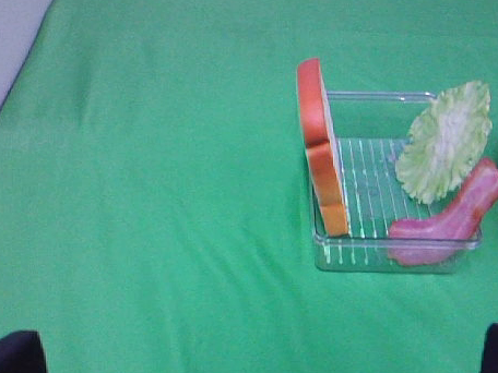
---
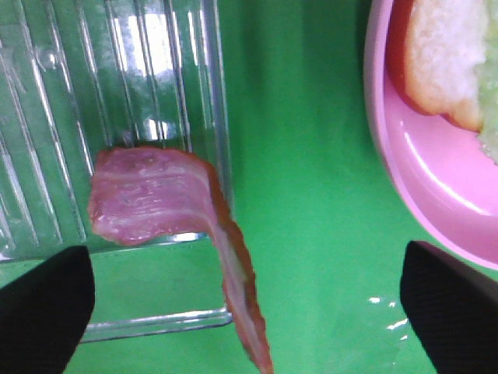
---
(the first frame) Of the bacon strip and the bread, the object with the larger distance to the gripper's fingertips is the bacon strip.
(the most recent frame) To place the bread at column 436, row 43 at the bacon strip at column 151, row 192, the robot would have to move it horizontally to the left in the image.
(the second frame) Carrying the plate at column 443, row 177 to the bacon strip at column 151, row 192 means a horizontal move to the left in the frame.
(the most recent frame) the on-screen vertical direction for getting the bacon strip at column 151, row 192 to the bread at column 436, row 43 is up
